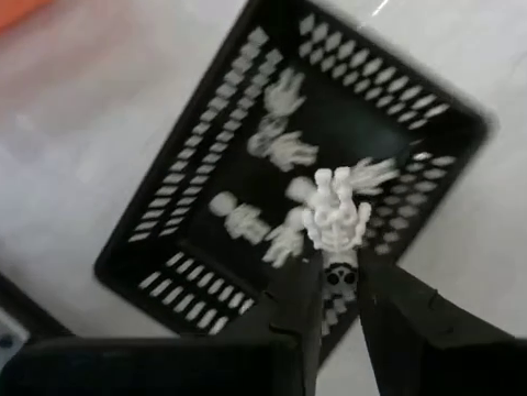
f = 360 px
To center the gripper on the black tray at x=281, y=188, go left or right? left
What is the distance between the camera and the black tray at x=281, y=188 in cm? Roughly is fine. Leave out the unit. 20
